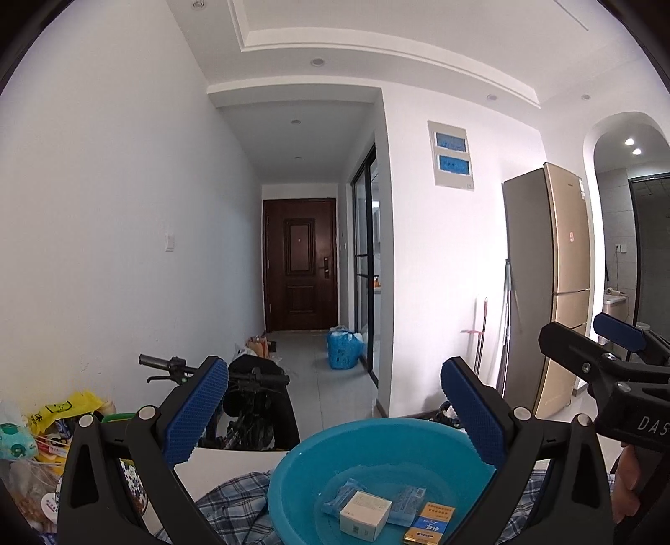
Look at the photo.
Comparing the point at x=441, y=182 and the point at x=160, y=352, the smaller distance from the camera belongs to the point at x=160, y=352.
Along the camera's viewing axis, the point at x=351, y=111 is 1.87 m out.
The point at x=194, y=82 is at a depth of 1.08 m.
